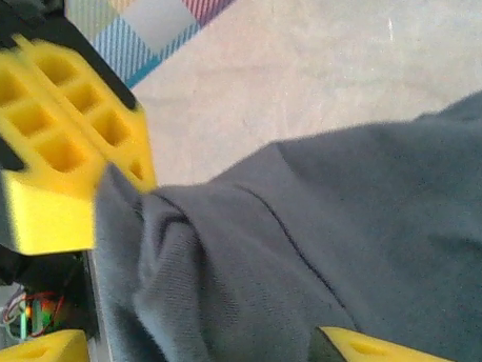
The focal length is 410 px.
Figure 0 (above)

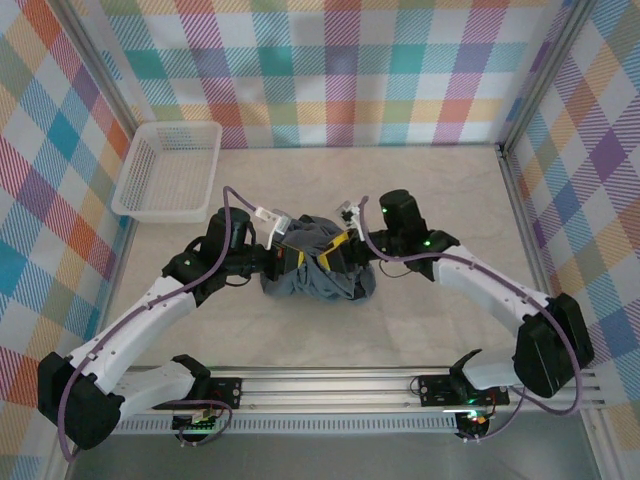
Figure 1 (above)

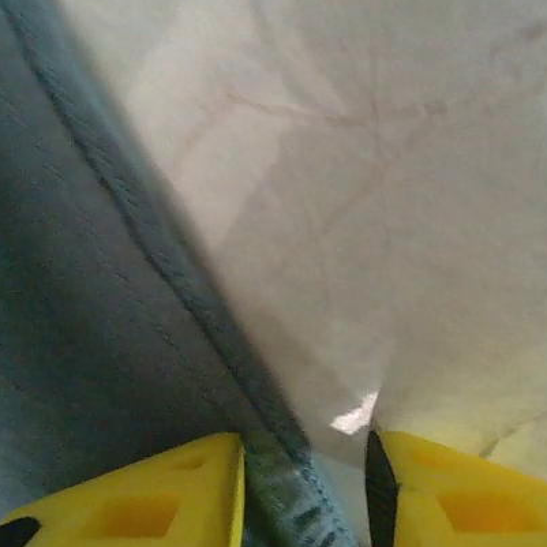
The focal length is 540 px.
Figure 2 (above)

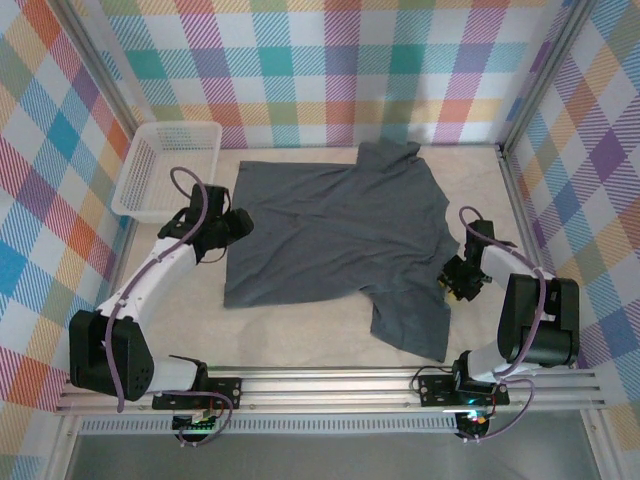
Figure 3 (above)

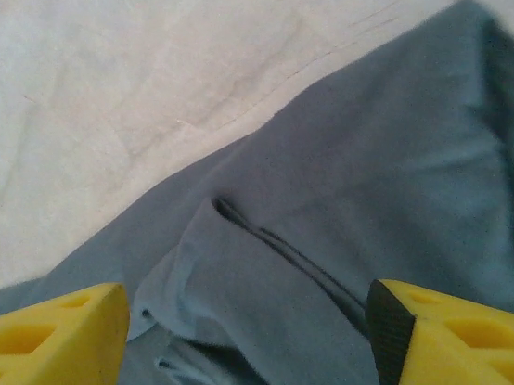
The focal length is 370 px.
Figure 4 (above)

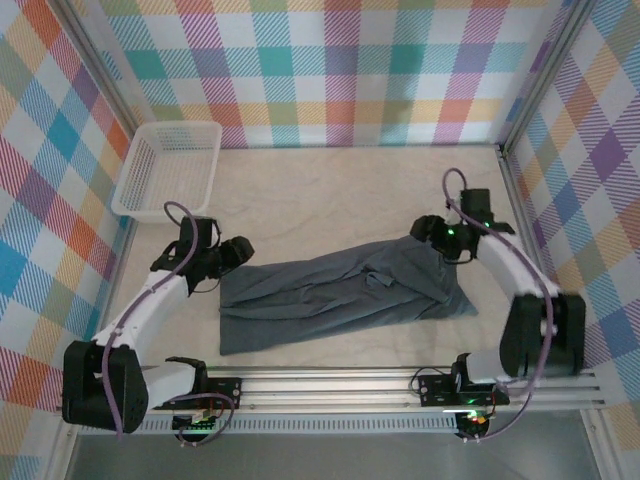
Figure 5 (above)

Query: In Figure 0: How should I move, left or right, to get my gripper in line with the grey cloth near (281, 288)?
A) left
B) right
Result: B
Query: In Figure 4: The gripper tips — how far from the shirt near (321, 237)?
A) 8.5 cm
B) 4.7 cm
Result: A
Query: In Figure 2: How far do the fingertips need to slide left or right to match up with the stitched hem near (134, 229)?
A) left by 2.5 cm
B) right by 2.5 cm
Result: A
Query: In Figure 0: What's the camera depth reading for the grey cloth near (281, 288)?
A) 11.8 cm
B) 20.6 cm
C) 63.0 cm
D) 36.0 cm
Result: A
